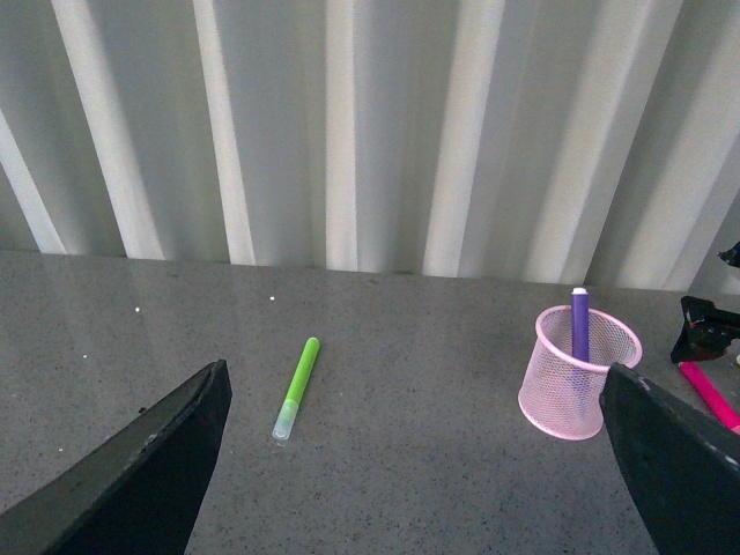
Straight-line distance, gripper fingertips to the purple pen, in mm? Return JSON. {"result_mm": 383}
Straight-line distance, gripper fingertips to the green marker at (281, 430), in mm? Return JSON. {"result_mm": 351}
